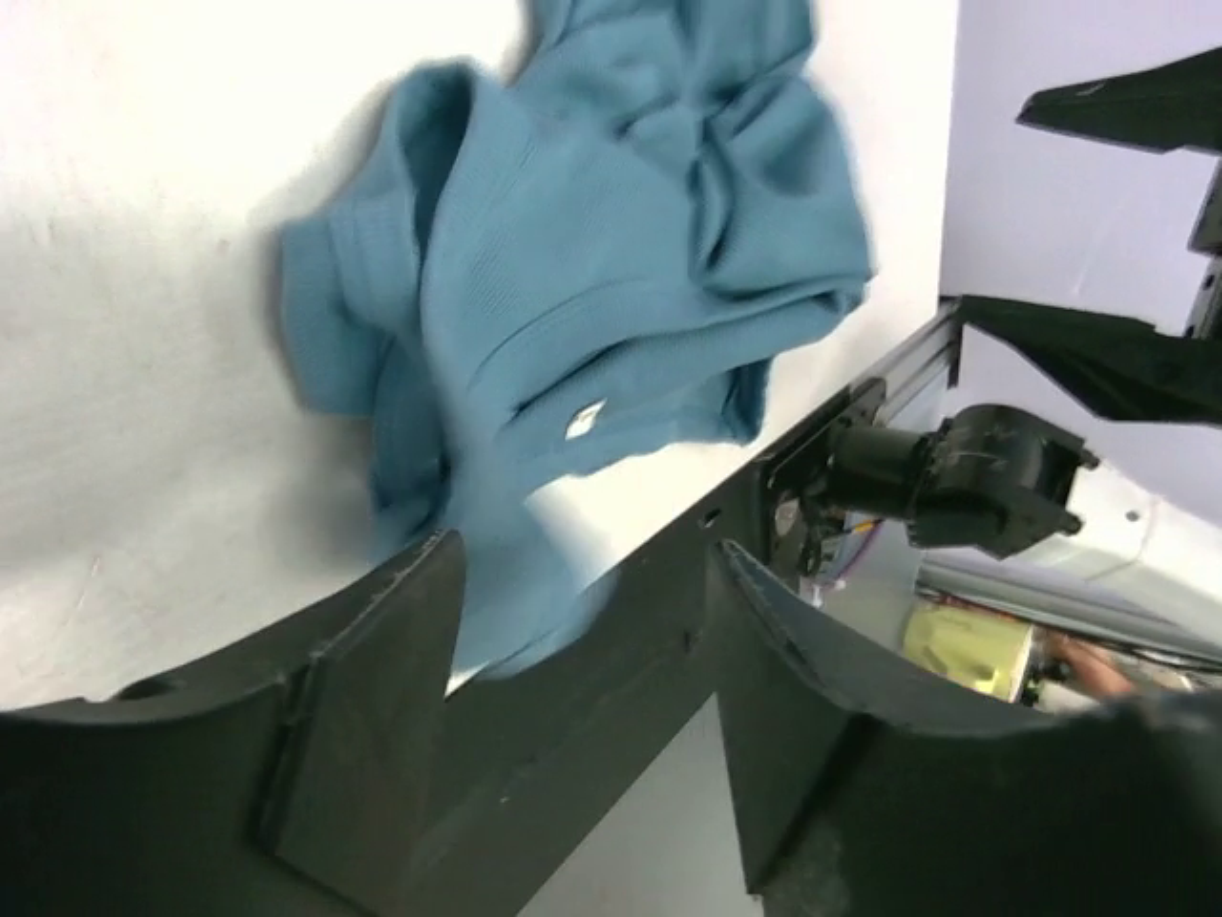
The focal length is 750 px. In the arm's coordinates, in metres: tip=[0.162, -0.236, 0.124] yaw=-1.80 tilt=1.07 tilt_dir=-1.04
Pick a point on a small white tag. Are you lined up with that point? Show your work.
Small white tag: at (583, 421)
Spot straight below the gripper: (283, 469)
Error right in the image ≈ 0.094 m
Error up in the image ≈ 0.005 m
Image right, in the arm's axes = (cos(yaw), sin(yaw)) = (cos(-1.80), sin(-1.80)) = (-0.227, -0.974)
Image up, in the arm's axes = (-sin(yaw), cos(yaw)) = (0.974, -0.227)
Move = error right × image right + error up × image up = 0.094 × (-0.227, -0.974) + 0.005 × (0.974, -0.227) = (-0.016, -0.093) m
Target = tip + move = (0.162, -0.236) + (-0.016, -0.093) = (0.146, -0.329) m
Distance to move = √((-0.016)² + (-0.093)²) = 0.094 m
Lined up (within 0.02 m)? 0.094 ≥ 0.02, so no
